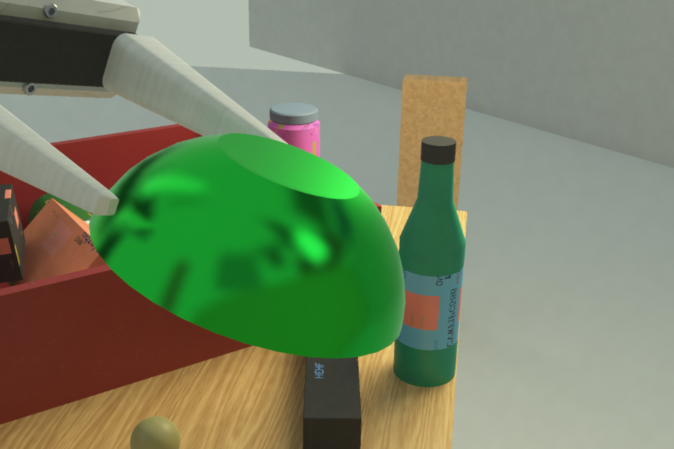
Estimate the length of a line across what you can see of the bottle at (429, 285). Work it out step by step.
Actual size: about 23.6 cm
Edge pixels: (422, 386), (440, 136)
Apparent size = sqrt((440 - 422)^2 + (386 - 136)^2) = 251 px
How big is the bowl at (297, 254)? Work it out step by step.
Actual size: about 7.6 cm
Edge pixels: (110, 189), (404, 292)
Apparent size = sqrt((404 - 110)^2 + (292 - 189)^2) = 312 px
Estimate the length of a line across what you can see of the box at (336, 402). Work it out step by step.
Actual size: about 4.6 cm
Edge pixels: (304, 402), (360, 402)
Apparent size = 360 - 304 = 56 px
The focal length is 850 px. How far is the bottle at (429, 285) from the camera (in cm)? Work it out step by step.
Distance = focal length * actual size / apparent size = 850 * 23.6 / 251 = 79.9 cm
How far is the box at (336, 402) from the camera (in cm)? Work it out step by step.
Distance = focal length * actual size / apparent size = 850 * 4.6 / 56 = 69.8 cm
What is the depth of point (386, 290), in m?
0.202
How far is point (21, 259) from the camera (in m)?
0.855
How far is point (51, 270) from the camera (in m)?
0.838
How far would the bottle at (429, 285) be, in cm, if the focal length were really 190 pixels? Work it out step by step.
Distance = focal length * actual size / apparent size = 190 * 23.6 / 251 = 17.9 cm
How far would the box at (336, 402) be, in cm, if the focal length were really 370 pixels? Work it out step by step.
Distance = focal length * actual size / apparent size = 370 * 4.6 / 56 = 30.4 cm
